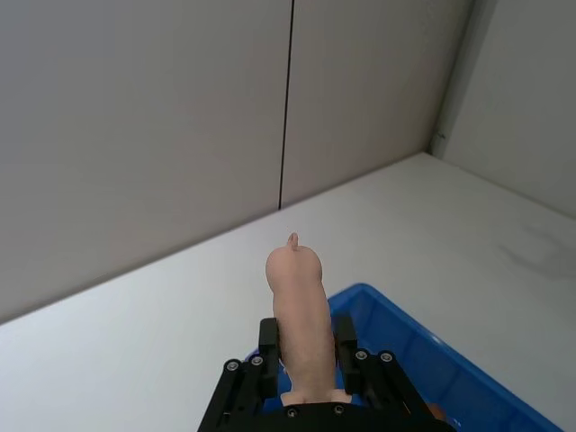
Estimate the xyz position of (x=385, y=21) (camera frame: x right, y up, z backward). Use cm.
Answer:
(14.7, 29.1, -54.0)

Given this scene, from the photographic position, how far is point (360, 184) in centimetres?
68.4

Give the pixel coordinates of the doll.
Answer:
(299, 325)

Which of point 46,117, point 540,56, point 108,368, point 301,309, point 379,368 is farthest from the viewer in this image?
point 540,56

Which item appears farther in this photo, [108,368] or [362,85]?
[362,85]

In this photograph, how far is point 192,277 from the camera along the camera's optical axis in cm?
45.0

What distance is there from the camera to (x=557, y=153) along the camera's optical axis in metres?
0.634

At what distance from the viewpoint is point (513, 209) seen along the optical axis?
2.146 ft

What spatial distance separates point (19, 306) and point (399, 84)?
2.146 ft

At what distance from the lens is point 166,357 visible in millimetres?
361

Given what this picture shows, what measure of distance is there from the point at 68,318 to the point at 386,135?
59.9 cm

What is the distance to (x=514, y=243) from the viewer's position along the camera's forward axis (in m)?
0.570

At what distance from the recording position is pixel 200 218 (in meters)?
0.498

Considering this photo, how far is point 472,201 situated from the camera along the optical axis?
26.30 inches

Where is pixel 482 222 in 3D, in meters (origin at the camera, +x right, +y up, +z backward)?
(0.335, -0.021, -0.611)

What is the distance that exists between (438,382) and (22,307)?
44.0cm

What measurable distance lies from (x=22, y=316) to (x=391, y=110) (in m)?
0.643

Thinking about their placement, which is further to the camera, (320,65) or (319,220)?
(319,220)
